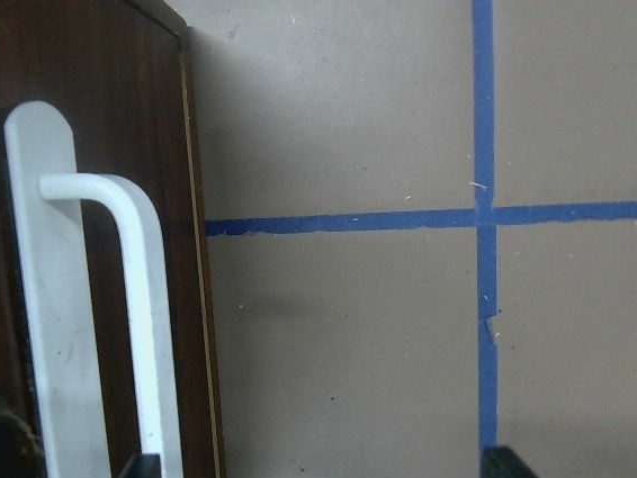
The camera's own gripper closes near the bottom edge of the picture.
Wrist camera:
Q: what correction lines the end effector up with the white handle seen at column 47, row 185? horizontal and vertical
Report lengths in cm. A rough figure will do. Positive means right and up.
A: -8, +8
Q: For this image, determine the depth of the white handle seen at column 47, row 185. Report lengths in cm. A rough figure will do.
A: 15
